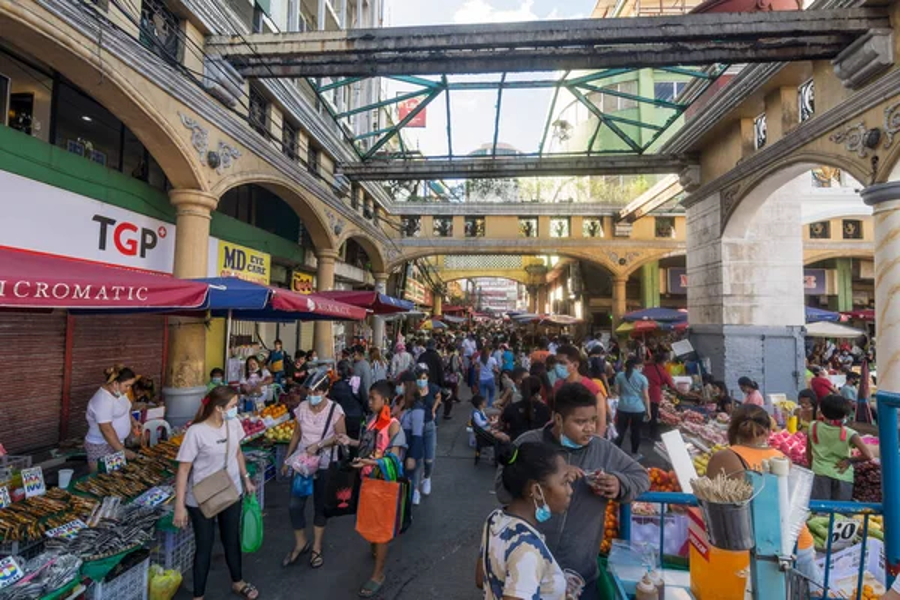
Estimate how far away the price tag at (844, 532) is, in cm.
405.1
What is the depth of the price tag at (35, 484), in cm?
419.1
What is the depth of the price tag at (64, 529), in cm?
369.1
